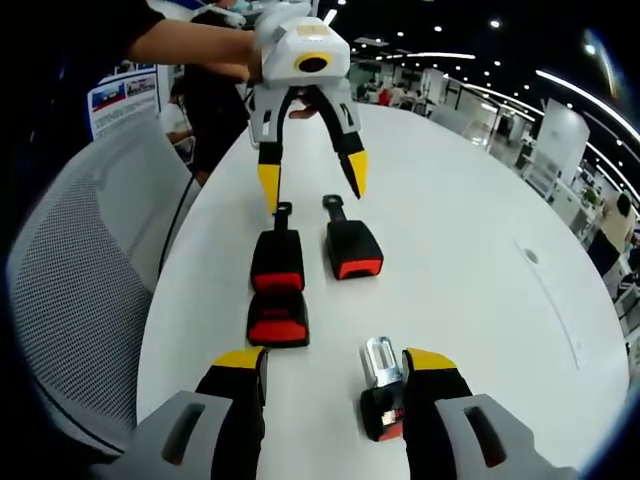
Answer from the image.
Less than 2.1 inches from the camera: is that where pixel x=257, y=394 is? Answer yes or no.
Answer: No.
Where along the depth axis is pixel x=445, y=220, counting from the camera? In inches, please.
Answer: 12.5
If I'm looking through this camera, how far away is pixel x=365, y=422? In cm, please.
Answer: 12.0
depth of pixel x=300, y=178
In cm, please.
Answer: 37.2
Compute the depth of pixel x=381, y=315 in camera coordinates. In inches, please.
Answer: 7.8
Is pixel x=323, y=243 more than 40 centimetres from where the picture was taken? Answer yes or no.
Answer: No.
